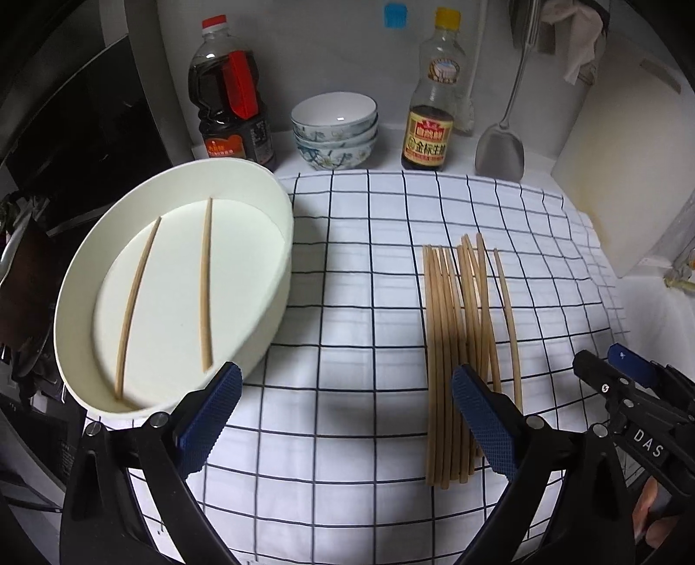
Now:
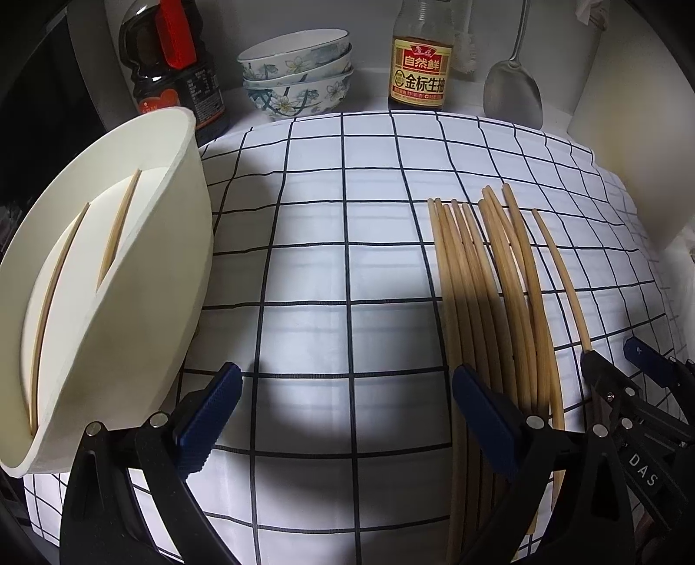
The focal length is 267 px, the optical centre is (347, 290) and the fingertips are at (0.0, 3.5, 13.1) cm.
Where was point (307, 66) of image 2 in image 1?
[346, 136]
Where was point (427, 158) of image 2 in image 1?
[426, 213]
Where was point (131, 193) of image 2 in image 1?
[210, 217]
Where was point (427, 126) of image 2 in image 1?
[428, 185]
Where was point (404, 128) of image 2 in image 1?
[412, 188]
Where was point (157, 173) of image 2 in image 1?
[234, 205]
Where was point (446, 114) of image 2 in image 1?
[443, 174]
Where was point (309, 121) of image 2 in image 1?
[344, 176]
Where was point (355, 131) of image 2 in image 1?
[378, 188]
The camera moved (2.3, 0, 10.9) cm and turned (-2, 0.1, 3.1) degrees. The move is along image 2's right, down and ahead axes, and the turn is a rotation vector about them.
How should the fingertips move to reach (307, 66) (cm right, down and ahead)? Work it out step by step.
In image 1: (346, 136)
Lens distortion: too large to triangulate
Estimated depth ≈ 17.2 cm
Right of the camera ≈ -3.5 cm
Down from the camera ≈ -19.8 cm
From the fingertips = (right, down, depth) - fingertips = (-3.5, -19.8, 17.2) - (0.0, 3.5, 13.1) = (-3.5, -23.3, 4.1) cm
Between the fingers? no
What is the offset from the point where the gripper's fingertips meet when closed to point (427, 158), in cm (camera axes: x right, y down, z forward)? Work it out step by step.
In image 1: (426, 213)
Lens distortion: too large to triangulate
Estimated depth ≈ 20.3 cm
Right of the camera ≈ 6.9 cm
Down from the camera ≈ -11.4 cm
From the fingertips = (right, down, depth) - fingertips = (6.9, -11.4, 20.3) - (0.0, 3.5, 13.1) = (6.9, -14.9, 7.2) cm
Between the fingers? no
